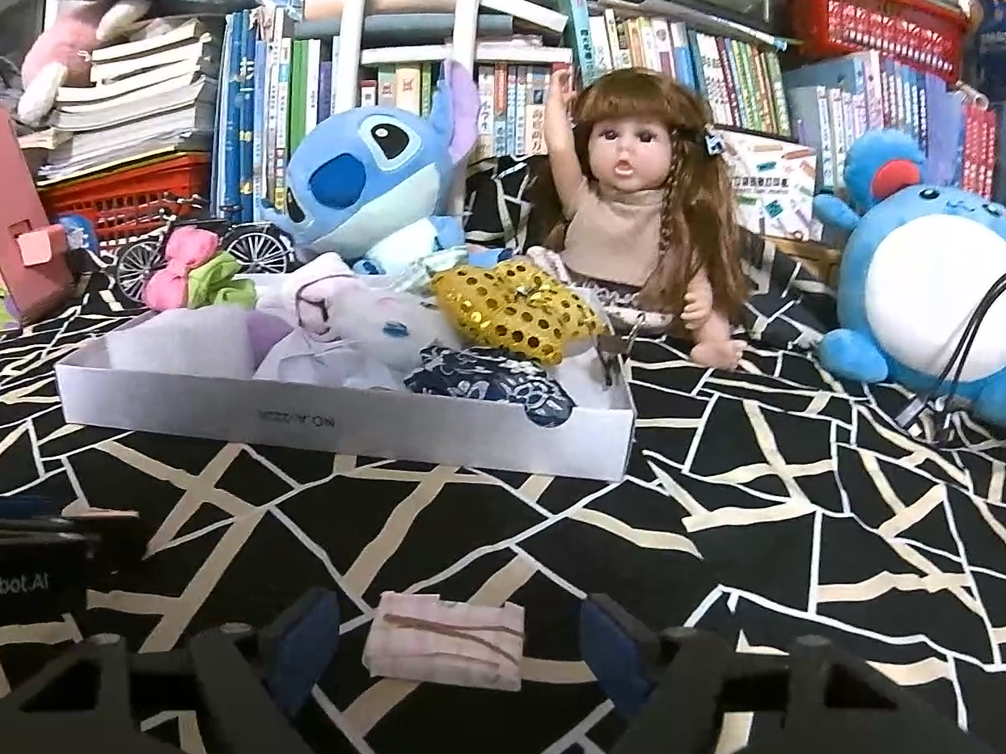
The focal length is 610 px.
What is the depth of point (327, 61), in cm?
49.9
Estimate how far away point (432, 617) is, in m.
0.173
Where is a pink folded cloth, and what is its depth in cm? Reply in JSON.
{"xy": [445, 650], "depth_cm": 16.6}
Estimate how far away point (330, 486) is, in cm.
25.1
